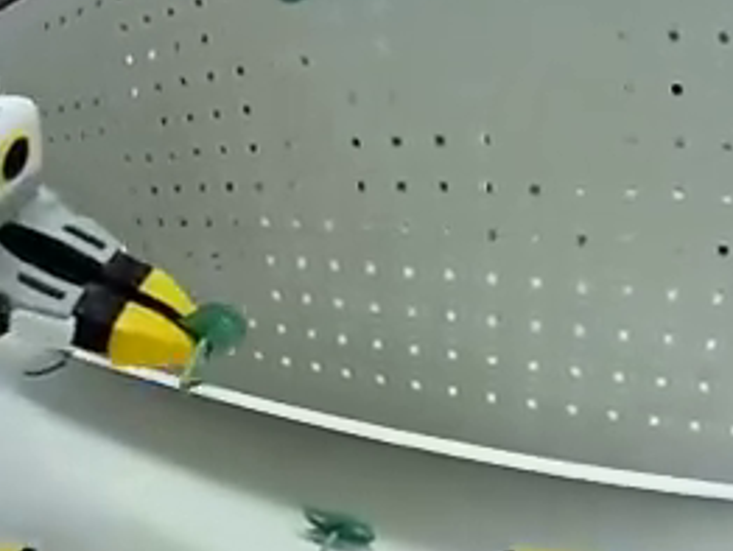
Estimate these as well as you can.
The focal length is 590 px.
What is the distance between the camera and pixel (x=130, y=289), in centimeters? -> 27.8
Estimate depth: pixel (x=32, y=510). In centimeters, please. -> 33.8
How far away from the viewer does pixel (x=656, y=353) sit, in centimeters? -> 29.9
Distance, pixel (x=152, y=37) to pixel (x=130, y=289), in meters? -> 0.209
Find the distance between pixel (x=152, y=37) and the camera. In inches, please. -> 15.0
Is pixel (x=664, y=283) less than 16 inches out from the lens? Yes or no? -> Yes
